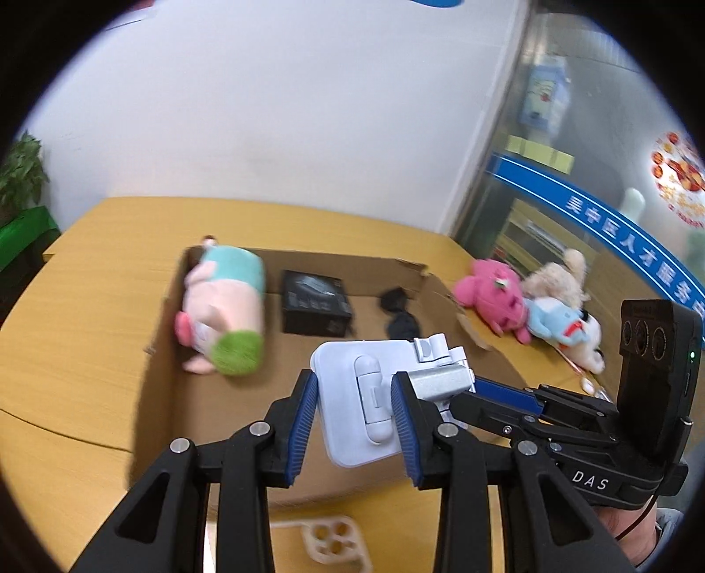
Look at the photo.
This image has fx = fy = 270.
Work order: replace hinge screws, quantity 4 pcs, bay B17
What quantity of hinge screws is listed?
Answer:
4 pcs
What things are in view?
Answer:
There is a cardboard box, several plush toys, a small black box, a white plastic object, a gripper, a table and a green plant.
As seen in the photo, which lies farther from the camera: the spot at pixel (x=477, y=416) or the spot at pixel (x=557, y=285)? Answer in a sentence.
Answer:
Of the pair the spot at pixel (x=477, y=416) and the spot at pixel (x=557, y=285), the one farther out is the spot at pixel (x=557, y=285).
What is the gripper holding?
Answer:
It is holding a white plastic object with a silver cylindrical part.
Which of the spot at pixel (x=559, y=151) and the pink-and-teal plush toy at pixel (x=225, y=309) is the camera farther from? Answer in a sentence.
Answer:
Depth comparison of the spot at pixel (x=559, y=151) and the pink-and-teal plush toy at pixel (x=225, y=309): the farther is the spot at pixel (x=559, y=151).
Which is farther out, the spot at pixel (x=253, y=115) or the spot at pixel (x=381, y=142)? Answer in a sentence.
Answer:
Depth comparison of the spot at pixel (x=253, y=115) and the spot at pixel (x=381, y=142): the farther is the spot at pixel (x=381, y=142).
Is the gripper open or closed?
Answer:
The gripper is partly open, with its jaws apart around an object.
